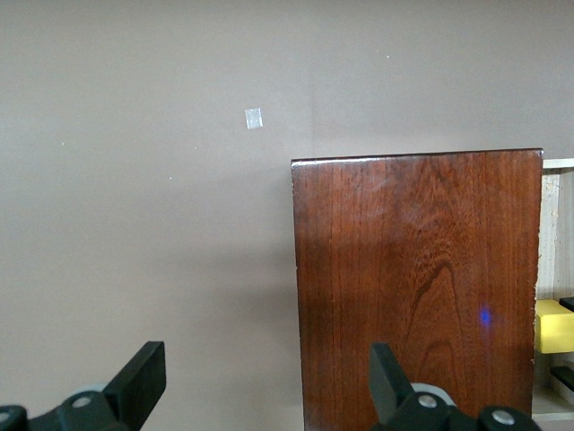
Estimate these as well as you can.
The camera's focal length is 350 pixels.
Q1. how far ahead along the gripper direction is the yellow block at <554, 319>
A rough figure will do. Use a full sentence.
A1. The remaining forward travel before the fingers are even with the yellow block at <554, 319> is 10 inches.

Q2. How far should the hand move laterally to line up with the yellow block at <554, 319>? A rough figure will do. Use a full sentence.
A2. With respect to the gripper tips, the lateral displacement of the yellow block at <554, 319> is 13 inches right.

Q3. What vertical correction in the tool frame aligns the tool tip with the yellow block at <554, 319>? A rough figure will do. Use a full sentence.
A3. The up/down offset of the yellow block at <554, 319> from the tool axis, in gripper coordinates, is 3 inches down.

